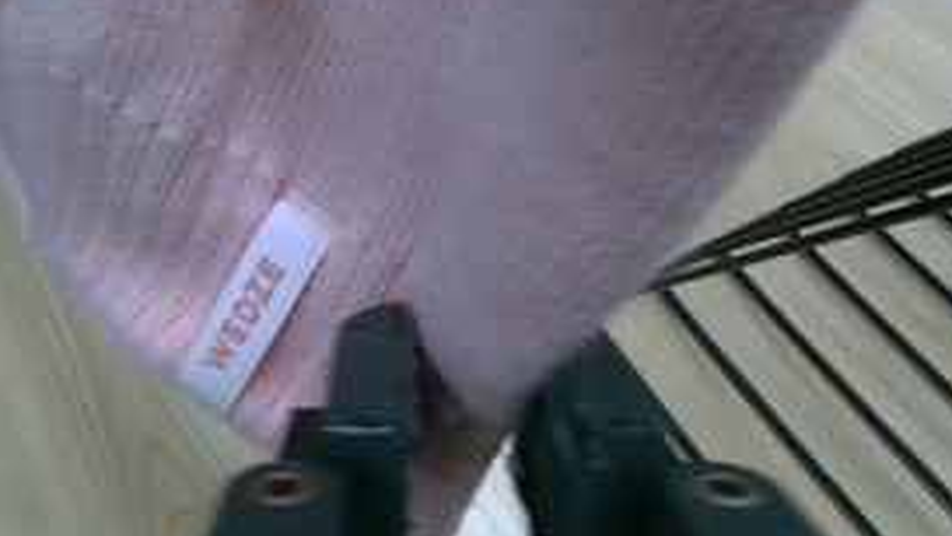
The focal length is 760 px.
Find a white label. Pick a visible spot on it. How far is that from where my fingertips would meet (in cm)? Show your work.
Where the fingertips would meet: pixel (457, 362), depth ≈ 11.2 cm
White label: pixel (257, 310), depth ≈ 12.5 cm
Ahead = object depth - fingertip depth = 12.5 - 11.2 = 1.3 cm
Right of the fingertips ≈ -3.2 cm
Down from the fingertips ≈ -0.8 cm
Straight-line distance = √(ahead² + right² + down²) = √(1.3² + (-3.2)² + (-0.8)²) = 3.5 cm
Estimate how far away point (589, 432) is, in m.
0.077
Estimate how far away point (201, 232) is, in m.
0.127
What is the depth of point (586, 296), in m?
0.083
